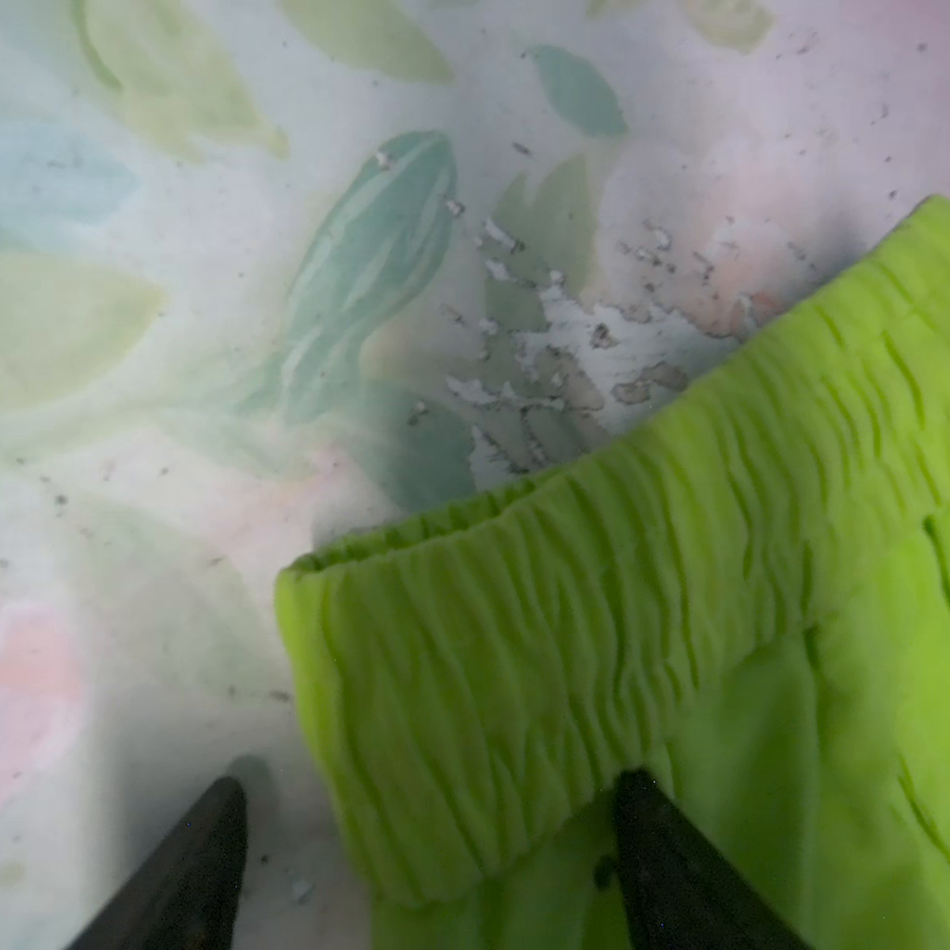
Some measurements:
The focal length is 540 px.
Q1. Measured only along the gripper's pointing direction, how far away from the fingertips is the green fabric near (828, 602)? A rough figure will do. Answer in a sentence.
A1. The approach-axis offset between the TCP and the green fabric near (828, 602) is 4 cm.

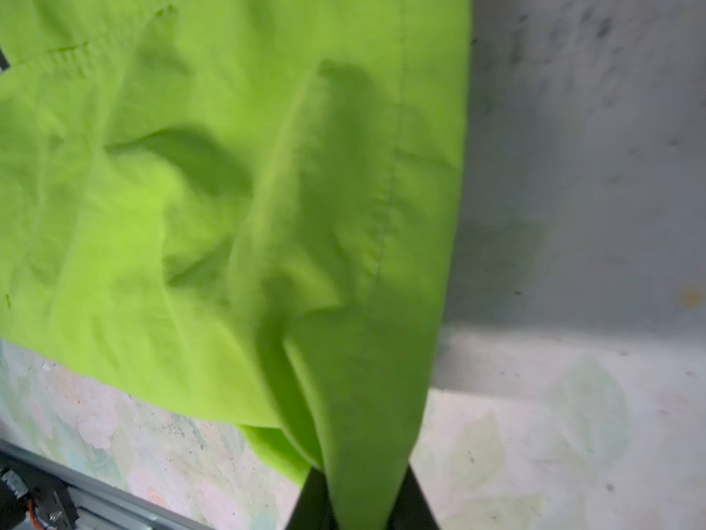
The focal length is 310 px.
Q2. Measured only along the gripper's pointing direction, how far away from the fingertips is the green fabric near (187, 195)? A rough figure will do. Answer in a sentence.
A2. The approach-axis offset between the TCP and the green fabric near (187, 195) is 6 cm.

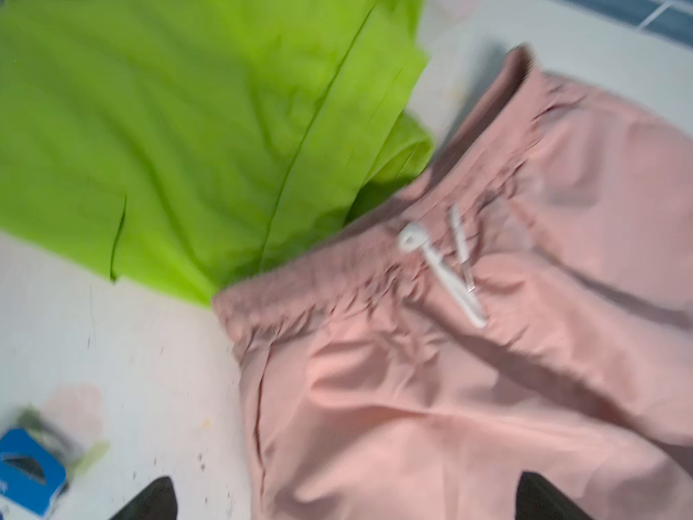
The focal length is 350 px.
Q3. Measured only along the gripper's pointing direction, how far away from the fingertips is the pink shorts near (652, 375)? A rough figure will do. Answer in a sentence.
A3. The approach-axis offset between the TCP and the pink shorts near (652, 375) is 14 cm.

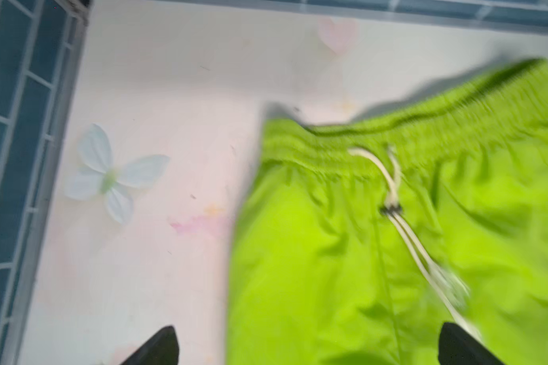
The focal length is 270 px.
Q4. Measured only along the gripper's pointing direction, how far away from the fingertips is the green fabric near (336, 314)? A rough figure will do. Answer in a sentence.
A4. The approach-axis offset between the TCP and the green fabric near (336, 314) is 13 cm.

